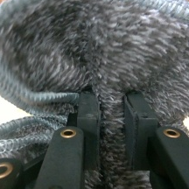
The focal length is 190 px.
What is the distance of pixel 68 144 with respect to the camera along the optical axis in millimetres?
67

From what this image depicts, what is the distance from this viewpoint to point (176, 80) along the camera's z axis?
9.7 cm

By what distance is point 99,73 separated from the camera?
94 mm

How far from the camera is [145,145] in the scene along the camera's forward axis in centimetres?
8.0

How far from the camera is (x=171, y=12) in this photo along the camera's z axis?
0.264 ft

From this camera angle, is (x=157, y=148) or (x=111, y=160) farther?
(x=111, y=160)

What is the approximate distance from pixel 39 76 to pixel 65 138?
40 mm

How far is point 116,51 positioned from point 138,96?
0.081 feet

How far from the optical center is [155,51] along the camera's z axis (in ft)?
0.28

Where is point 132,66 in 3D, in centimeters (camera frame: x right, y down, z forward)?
(1.8, -1.3, 9.0)

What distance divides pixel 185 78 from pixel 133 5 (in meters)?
0.04

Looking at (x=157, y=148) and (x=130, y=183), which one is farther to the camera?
(x=130, y=183)

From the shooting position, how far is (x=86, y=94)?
0.10 metres

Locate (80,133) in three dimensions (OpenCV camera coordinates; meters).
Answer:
(-0.005, 0.015, 0.073)

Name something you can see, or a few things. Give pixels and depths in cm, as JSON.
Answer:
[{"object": "grey terry cloth", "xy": [113, 42], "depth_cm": 8.5}]

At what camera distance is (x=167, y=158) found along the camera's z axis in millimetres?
61

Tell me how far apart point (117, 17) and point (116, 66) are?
22 mm
